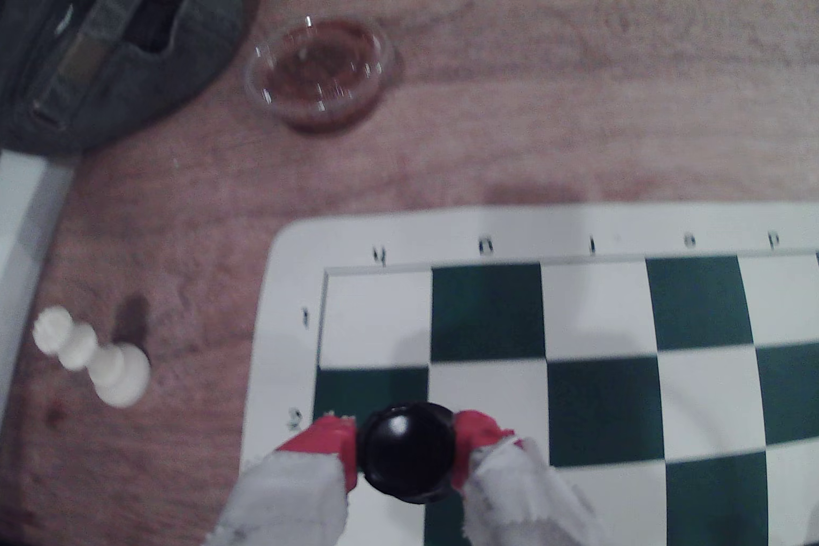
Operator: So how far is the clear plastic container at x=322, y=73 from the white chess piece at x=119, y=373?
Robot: around 138 millimetres
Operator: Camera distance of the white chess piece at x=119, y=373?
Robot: around 215 millimetres
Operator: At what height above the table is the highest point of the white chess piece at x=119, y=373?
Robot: around 50 millimetres
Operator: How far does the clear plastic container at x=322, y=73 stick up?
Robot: around 25 millimetres
